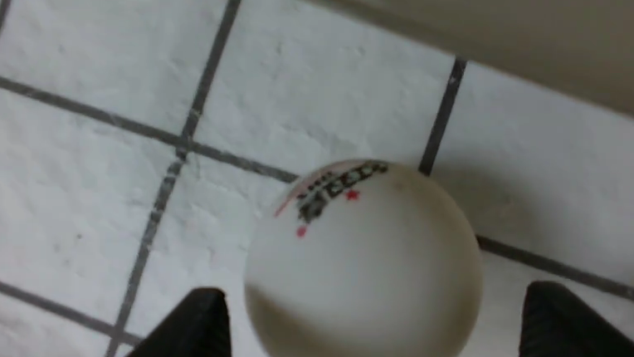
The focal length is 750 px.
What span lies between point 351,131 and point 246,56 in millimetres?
27

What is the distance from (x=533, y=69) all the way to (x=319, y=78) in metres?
0.09

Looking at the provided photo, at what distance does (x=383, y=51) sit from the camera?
149 mm

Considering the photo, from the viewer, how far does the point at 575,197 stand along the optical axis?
143 mm

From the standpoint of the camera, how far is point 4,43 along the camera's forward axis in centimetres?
16.1

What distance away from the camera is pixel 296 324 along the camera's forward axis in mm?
113

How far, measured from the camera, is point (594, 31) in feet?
0.19

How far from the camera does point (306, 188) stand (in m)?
0.12

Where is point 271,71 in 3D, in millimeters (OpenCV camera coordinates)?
(-9, -22, 152)

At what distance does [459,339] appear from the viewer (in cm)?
11.7

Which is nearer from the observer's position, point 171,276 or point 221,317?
point 221,317

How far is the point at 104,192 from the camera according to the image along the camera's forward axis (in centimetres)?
15.6

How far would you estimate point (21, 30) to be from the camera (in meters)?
0.16

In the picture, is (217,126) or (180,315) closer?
(180,315)

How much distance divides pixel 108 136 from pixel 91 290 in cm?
3.1

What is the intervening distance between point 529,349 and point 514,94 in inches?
2.17

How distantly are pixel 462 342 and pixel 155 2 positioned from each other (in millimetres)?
92

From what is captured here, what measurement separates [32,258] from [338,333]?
77 millimetres

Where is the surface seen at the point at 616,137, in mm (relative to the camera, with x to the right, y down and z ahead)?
(57, -8, 142)

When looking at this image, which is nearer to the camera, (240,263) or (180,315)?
(180,315)

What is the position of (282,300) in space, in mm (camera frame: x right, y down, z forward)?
(-5, 18, 114)
